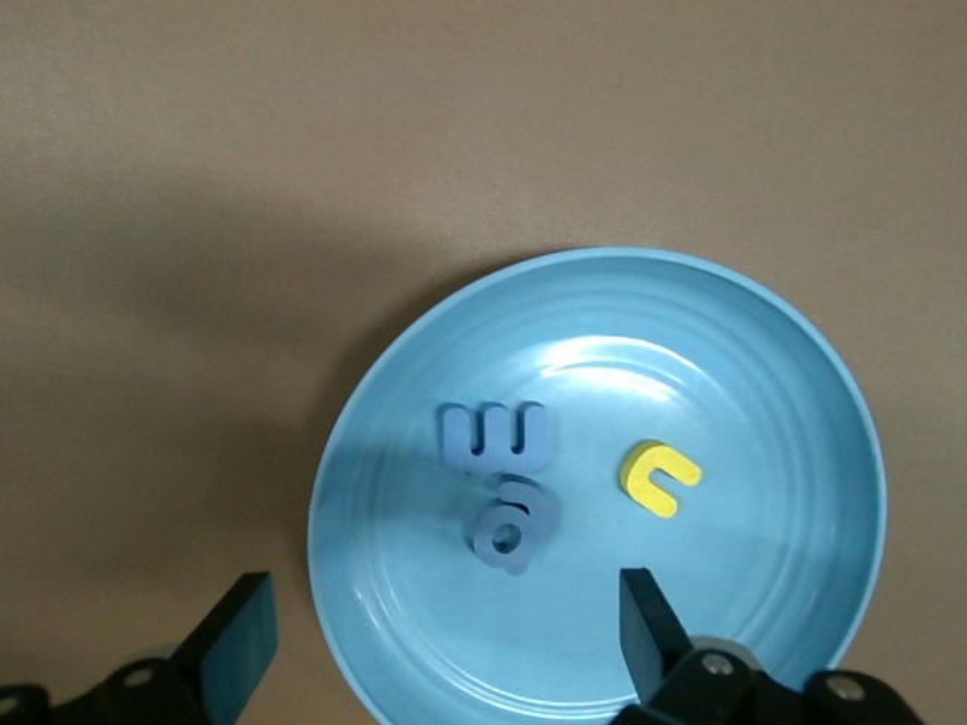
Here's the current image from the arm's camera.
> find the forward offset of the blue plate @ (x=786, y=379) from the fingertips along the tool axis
4.6 cm
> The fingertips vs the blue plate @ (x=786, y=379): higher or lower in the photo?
lower
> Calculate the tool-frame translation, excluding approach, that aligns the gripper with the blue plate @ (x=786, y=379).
right 11.7 cm, up 4.9 cm
